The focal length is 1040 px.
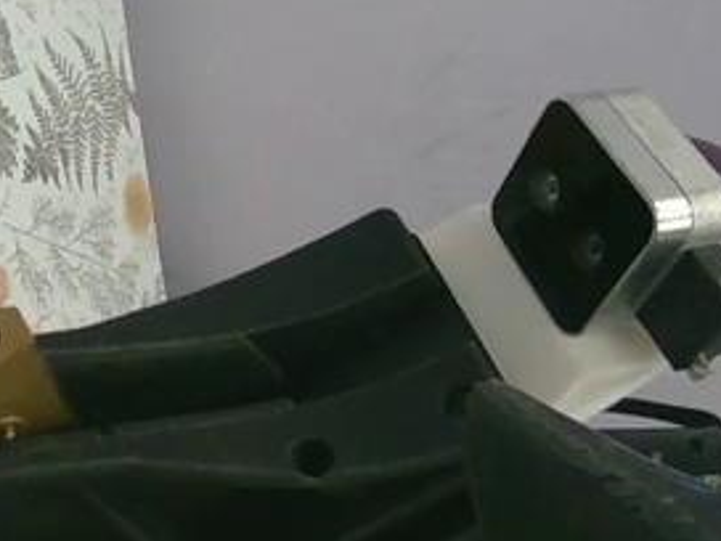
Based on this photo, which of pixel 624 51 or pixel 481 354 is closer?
pixel 481 354

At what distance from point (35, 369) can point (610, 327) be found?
12.7 cm

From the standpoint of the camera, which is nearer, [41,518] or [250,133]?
[41,518]

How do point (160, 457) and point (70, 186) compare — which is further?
point (70, 186)

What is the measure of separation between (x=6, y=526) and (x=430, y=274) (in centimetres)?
10.5

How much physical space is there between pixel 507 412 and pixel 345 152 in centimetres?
57.0

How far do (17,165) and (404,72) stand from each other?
0.262 metres

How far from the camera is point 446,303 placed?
239mm

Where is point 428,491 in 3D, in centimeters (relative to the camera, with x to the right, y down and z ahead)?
(1.3, 4.5, 21.7)

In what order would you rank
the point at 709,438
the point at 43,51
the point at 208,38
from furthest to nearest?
the point at 208,38 > the point at 43,51 > the point at 709,438

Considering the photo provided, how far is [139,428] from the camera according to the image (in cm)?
19.6

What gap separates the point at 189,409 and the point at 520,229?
88mm

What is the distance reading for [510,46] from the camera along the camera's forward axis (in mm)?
665

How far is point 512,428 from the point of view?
0.437 ft

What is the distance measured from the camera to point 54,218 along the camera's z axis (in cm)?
56.9

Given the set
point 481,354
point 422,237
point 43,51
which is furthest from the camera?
point 43,51

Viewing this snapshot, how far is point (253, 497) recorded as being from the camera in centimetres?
21.2

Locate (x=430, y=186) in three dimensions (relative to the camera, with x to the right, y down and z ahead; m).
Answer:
(0.043, -0.054, 0.693)

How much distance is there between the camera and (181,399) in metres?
0.217

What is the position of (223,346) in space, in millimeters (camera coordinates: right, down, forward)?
(-29, 16, 217)

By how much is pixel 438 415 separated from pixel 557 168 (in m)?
0.064

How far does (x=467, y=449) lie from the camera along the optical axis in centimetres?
15.4

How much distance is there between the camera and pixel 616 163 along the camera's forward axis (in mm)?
226
